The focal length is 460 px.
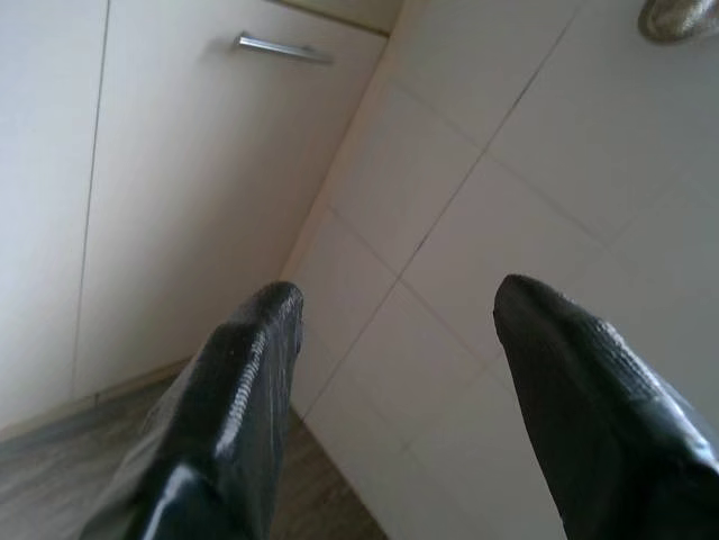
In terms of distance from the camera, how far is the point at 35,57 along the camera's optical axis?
391 mm

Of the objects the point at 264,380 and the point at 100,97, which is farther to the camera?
the point at 100,97

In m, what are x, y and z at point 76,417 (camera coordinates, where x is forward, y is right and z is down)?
(0.800, -0.504, 0.278)

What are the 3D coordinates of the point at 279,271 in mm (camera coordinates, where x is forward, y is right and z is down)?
(896, -159, 18)

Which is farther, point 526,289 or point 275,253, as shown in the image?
point 275,253

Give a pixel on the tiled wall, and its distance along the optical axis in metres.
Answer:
(494, 179), 0.591 metres

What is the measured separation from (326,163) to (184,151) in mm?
276

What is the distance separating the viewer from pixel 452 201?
648mm

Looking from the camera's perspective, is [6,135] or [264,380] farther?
[6,135]

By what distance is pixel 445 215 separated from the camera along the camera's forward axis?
66.3 cm

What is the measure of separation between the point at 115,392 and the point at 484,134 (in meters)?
0.769

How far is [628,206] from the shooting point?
0.493 meters

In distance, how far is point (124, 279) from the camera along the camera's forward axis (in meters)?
0.637

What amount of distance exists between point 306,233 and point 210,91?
0.373 m

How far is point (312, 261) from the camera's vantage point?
2.830ft

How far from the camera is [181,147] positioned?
547 mm

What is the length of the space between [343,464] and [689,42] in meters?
0.883

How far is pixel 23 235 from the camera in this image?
19.47 inches
